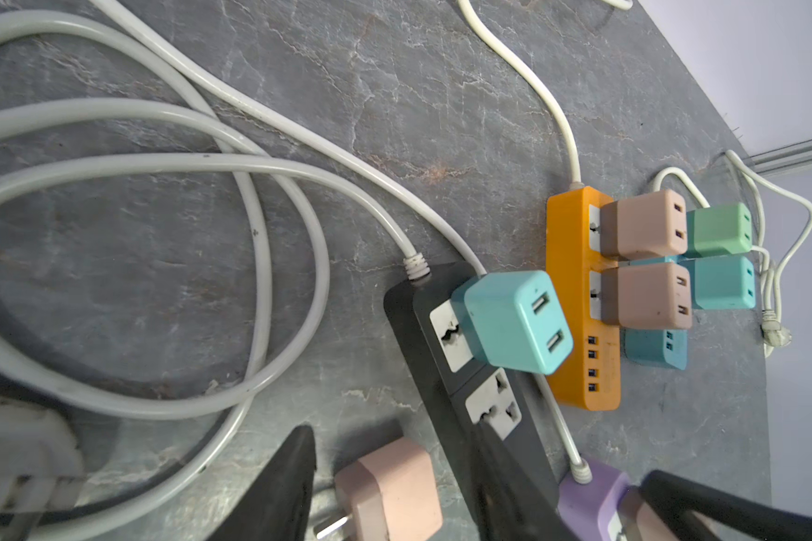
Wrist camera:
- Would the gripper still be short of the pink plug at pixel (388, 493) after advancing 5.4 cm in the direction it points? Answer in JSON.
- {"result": false}
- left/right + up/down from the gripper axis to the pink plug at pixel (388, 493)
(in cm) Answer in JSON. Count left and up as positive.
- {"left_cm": -0.2, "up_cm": -6.9}
